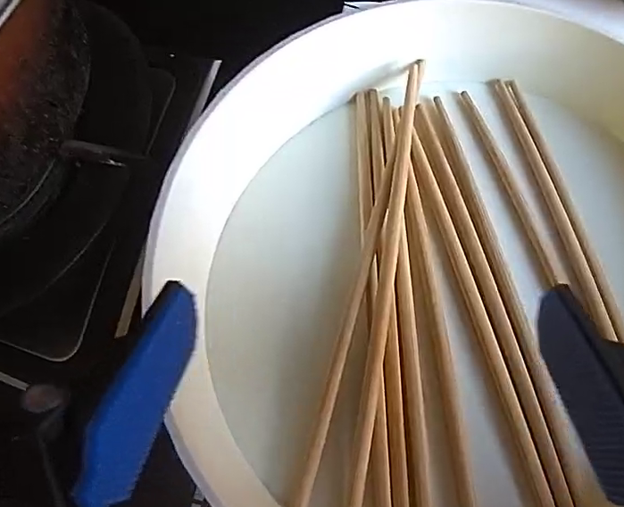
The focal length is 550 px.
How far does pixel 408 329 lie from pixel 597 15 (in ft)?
1.00

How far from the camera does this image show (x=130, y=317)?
0.881 ft

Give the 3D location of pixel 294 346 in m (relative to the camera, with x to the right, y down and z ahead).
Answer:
(-0.008, 0.042, 0.242)

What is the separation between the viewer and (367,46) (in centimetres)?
26.4

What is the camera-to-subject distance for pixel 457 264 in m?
0.25

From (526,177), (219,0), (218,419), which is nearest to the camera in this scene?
(218,419)

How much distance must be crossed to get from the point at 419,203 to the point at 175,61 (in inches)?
7.29

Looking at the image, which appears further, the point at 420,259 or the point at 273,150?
the point at 273,150

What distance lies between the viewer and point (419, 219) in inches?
10.23

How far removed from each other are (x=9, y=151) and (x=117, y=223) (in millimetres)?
87

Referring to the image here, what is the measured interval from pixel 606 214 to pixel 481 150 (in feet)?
0.26

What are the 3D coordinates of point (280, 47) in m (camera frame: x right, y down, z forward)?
(-0.015, -0.093, 0.237)

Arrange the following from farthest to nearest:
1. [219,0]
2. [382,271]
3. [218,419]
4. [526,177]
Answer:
[219,0]
[526,177]
[382,271]
[218,419]

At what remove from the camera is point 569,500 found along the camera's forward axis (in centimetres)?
20.5

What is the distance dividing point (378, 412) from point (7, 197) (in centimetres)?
18.8

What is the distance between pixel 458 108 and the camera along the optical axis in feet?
0.94

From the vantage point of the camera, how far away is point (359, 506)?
8.27 inches

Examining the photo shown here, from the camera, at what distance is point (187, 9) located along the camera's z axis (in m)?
0.36

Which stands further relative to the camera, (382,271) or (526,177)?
(526,177)

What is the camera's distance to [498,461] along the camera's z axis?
0.22 meters

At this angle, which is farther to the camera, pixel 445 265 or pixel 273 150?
pixel 273 150

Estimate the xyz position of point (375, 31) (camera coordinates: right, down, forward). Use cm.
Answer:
(3.1, -11.1, 25.7)

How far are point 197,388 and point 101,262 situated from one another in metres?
0.10
